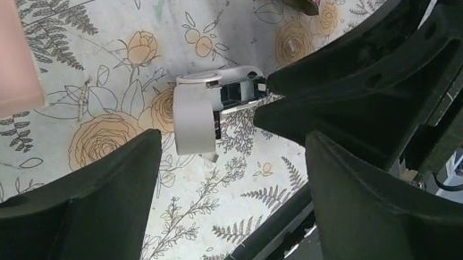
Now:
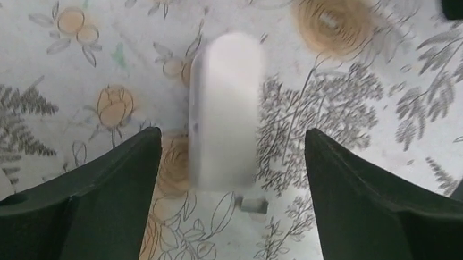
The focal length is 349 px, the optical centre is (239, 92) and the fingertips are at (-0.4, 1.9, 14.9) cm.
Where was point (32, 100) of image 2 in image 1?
[78, 16]
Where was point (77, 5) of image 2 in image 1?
out of view
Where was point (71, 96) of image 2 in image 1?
[111, 25]
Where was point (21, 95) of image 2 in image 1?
[70, 7]
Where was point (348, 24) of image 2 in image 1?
[300, 53]
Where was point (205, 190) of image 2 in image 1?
[181, 140]
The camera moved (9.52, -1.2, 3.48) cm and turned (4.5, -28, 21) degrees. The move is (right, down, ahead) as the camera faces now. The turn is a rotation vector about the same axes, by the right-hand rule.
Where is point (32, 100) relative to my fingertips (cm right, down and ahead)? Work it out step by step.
Match in image 1: (78, 16)
Lens distortion: small
Without the rotation = (78, 16) rotated by (-4.5, 28, -21) degrees = (246, 77)
Parallax in x = 246 - 32 = 214 px
Pixels from centre = 246 - 239 = 7 px
Depth = (focal length × move right - pixels from centre × move ahead) / parallax = (349 × 9.52 - 7 × 3.48) / 214 = (3322.48 - 24.36) / 214 = 3298.12 / 214 = 15.4 cm
Right of the camera ≈ -9.3 cm
Down from the camera ≈ 0.4 cm
From the fingertips = (right, down, depth) - fingertips = (-9.3, 0.4, 15.4) - (-0.4, 1.9, 14.9) = (-8.9, -1.5, 0.5) cm
Between the fingers? no
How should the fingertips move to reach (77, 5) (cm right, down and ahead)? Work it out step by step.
Match in image 1: out of view, so can't triangulate
Depth ≈ 16.1 cm
Right of the camera = (x - centre x) × depth / focal length = (77 - 239) × 16.1 / 349 = -7.5 cm
Down from the camera = (y - centre y) × depth / focal length = (5 - 92) × 16.1 / 349 = -4.0 cm
From the fingertips = (right, down, depth) - fingertips = (-7.5, -4.0, 16.1) - (-0.4, 1.9, 14.9) = (-7.1, -5.9, 1.2) cm
Between the fingers? no
